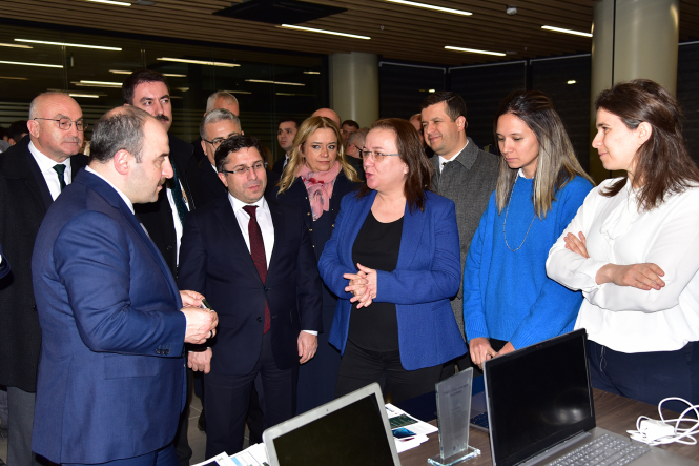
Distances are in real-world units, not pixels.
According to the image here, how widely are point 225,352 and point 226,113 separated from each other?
173 cm

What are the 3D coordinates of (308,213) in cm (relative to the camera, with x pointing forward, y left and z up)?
(340, 24, 12)

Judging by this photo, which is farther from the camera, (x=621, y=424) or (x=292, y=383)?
(x=292, y=383)

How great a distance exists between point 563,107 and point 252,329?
9.31m

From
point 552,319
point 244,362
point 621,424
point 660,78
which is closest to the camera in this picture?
point 621,424

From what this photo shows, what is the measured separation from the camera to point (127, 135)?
1903mm

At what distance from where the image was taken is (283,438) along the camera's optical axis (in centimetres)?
122

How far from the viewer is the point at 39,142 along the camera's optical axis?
2.89 metres

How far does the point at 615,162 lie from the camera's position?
2.04 meters

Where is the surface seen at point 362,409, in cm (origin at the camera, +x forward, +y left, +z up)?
(136, -3, -42)

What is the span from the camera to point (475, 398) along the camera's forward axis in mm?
2058

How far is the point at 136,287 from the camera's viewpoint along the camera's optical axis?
1884 mm

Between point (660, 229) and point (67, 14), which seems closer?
point (660, 229)

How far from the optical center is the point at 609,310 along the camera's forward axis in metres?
1.98

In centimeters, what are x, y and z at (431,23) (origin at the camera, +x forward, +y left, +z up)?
(786, -114, 290)

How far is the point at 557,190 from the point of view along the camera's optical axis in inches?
91.1

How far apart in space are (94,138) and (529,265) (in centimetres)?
170

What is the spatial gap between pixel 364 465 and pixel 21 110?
305 inches

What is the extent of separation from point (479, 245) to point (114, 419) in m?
1.61

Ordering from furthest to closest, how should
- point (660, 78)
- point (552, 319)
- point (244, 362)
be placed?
point (660, 78) → point (244, 362) → point (552, 319)

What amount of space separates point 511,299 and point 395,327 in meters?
0.50

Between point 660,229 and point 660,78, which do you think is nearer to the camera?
point 660,229

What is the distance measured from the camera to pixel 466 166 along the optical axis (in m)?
3.14
